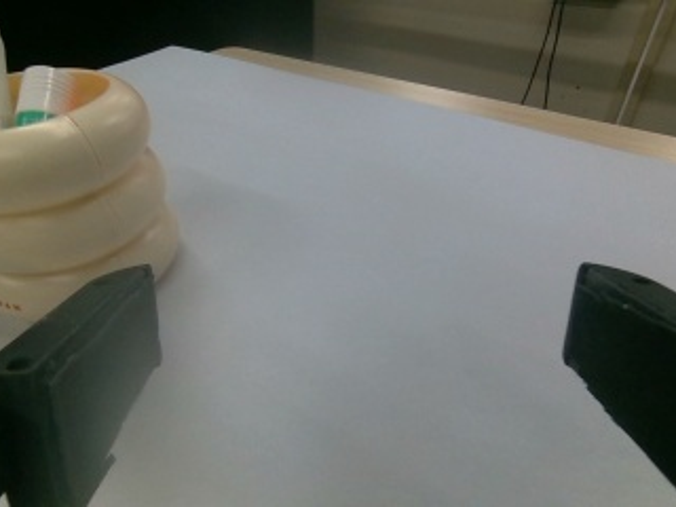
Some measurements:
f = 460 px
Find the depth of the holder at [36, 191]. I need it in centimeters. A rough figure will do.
The holder at [36, 191] sits about 17 cm away.
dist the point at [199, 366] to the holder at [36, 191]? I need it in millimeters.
The distance is about 97 mm.
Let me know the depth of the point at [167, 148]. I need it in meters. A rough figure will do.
It's roughly 0.37 m from the lens.
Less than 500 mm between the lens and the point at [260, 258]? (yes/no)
Yes.
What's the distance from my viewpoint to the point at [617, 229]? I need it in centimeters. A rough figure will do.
28 cm.
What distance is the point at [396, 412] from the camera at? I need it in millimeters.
Around 184 mm.
